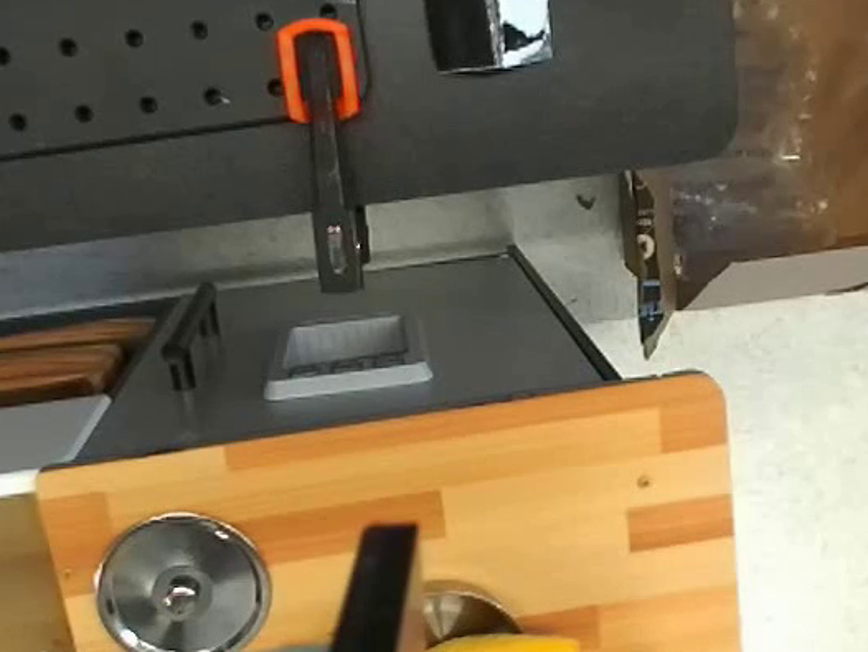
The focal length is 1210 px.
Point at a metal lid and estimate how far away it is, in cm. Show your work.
Pixel: (180, 578)
Edges: (96, 590), (269, 590)
Apparent size = 269 - 96 = 173 px
Real size ≈ 9.7 cm
Depth = focal length · real size / apparent size = 1210 · 9.7 / 173 = 67.8 cm
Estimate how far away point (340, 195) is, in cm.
50.4
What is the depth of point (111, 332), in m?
1.023
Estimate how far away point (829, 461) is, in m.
1.362
